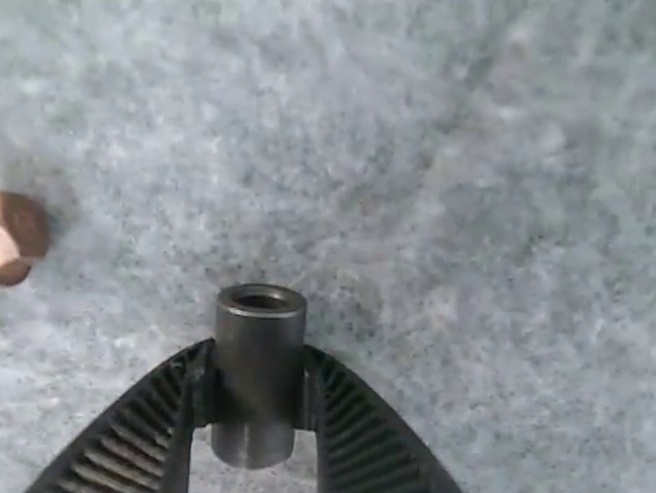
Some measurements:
required jaw opening for the dark sleeve at pixel (259, 326) (inches):
0.7
the dark sleeve at pixel (259, 326) length (inches):
1.5
